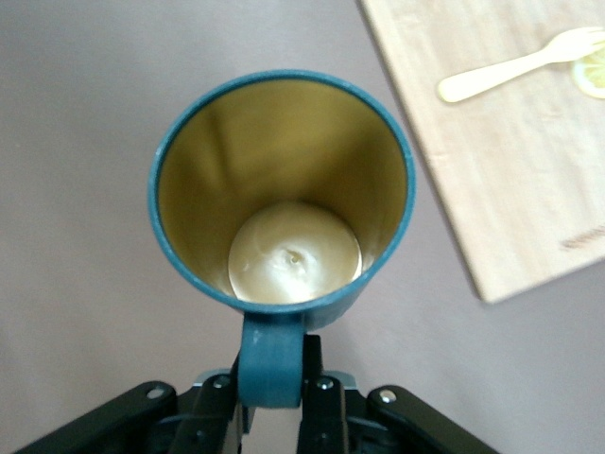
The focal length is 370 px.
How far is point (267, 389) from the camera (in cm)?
10.6
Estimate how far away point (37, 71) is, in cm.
35.9
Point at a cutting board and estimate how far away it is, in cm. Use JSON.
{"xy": [513, 153], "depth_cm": 34.3}
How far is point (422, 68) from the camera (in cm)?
34.2
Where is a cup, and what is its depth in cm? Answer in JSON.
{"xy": [282, 180], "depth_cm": 17.9}
